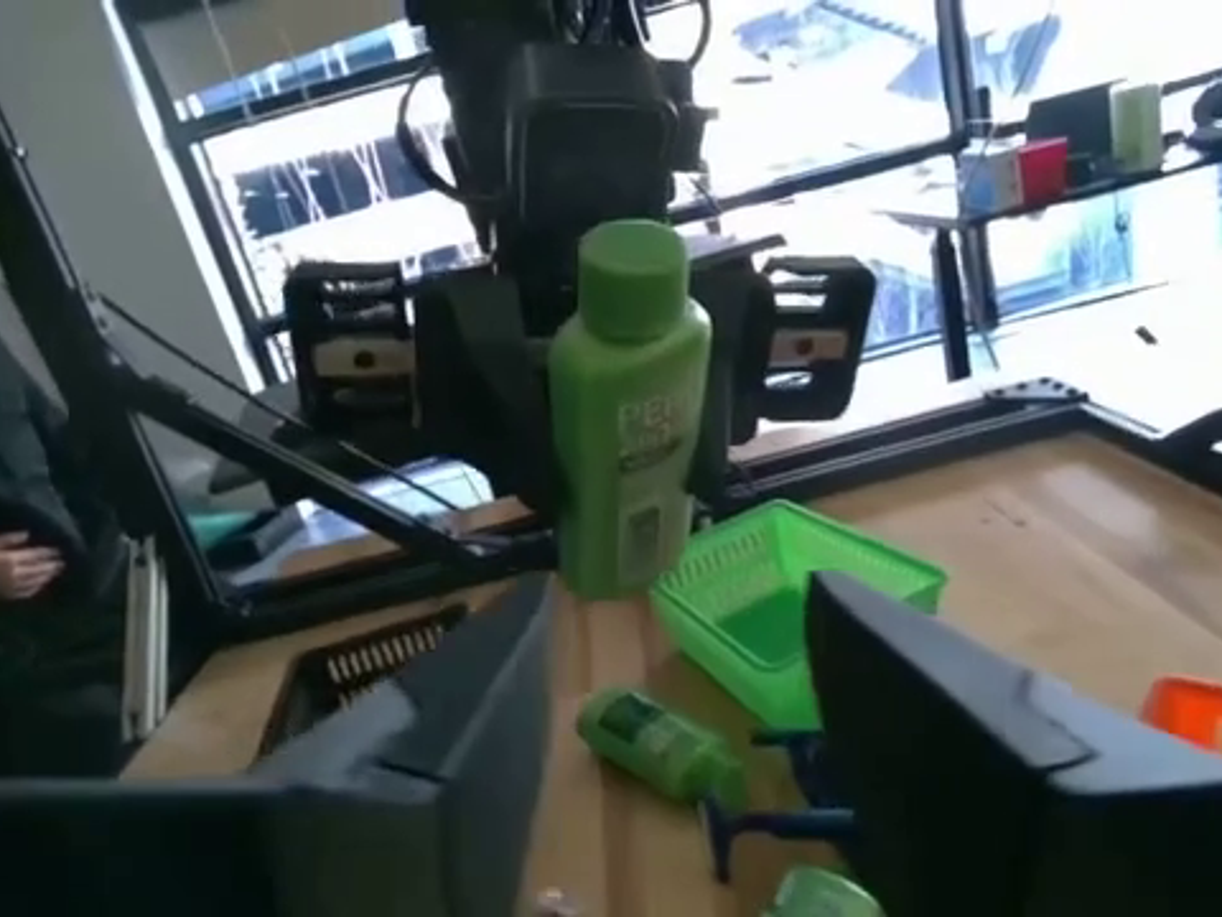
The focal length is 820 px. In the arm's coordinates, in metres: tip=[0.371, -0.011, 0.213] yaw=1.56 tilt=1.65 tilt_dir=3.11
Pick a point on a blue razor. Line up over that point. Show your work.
Blue razor: pixel (765, 821)
Going straight down, the gripper lands: below the image
Gap right in the image ≈ 0.001 m
Gap up in the image ≈ 0.181 m
Image right, in the arm's axes = (cos(yaw), sin(yaw)) = (cos(1.56), sin(1.56)) = (0.011, 1.000)
Image up, in the arm's axes = (-sin(yaw), cos(yaw)) = (-1.000, 0.011)
Move = gap right * image right + gap up * image up = 0.001 * (0.011, 1.000) + 0.181 * (-1.000, 0.011) = (-0.181, 0.003) m
Target = tip + move = (0.371, -0.011) + (-0.181, 0.003) = (0.190, -0.008) m
Length of the move = sqrt((-0.181)^2 + 0.003^2) = 0.181 m
Already lined up (within 0.02 m)? 0.181 >= 0.02, so no
